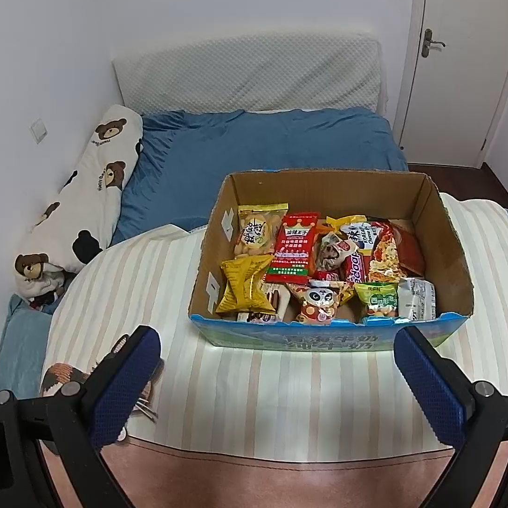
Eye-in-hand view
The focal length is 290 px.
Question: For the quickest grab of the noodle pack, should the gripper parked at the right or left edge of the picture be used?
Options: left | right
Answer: right

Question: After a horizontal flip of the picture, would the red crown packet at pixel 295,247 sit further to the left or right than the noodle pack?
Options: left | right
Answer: right

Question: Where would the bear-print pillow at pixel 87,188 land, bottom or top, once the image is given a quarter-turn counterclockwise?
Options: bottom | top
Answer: bottom

